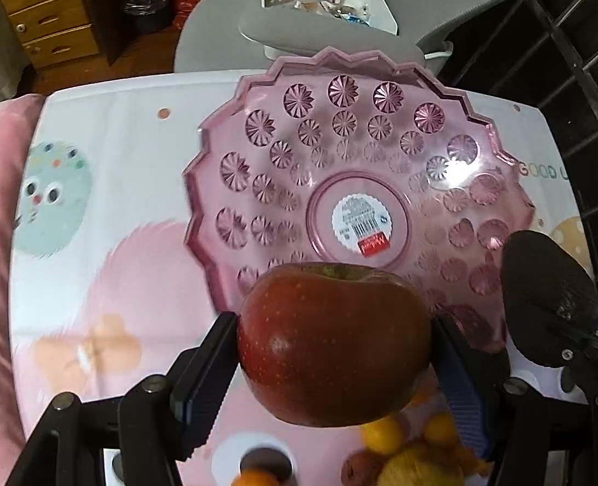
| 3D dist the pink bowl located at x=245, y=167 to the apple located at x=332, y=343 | 0.190 m |
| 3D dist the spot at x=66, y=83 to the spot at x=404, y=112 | 1.354 m |
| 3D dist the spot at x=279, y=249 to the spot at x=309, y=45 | 0.225 m |
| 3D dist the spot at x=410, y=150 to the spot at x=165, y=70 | 1.122 m |
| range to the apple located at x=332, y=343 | 0.085 m |
